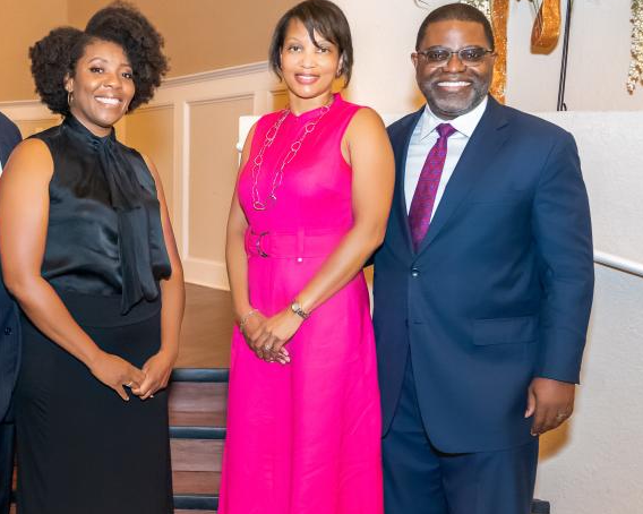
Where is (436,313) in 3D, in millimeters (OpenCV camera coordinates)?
(267, 132, 2169)

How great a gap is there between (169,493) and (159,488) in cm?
5

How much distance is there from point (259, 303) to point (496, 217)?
602 millimetres

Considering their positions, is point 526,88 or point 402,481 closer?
point 402,481

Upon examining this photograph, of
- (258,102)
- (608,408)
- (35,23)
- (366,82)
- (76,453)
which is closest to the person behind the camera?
(76,453)

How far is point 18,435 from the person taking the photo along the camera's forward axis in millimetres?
2175

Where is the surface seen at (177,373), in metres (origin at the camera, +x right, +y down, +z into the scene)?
(-0.55, 0.44, 3.45)

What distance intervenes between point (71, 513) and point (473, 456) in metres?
0.97

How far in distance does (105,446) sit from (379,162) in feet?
3.07

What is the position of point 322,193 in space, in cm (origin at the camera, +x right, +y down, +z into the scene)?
(0, -15, 218)

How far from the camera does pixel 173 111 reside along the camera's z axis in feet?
20.3

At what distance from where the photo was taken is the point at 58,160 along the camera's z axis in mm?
2089

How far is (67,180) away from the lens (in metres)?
2.08

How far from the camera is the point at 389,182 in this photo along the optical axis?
217cm

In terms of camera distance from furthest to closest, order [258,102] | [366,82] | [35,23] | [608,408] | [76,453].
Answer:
1. [35,23]
2. [258,102]
3. [366,82]
4. [608,408]
5. [76,453]

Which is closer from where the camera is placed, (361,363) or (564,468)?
(361,363)

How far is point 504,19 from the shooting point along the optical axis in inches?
122

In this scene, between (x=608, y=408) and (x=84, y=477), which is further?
(x=608, y=408)

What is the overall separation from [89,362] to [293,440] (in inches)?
20.5

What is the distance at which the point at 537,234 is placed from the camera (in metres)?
2.13

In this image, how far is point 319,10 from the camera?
216 cm

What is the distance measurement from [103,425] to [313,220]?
0.70 meters

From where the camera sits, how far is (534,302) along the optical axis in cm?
221
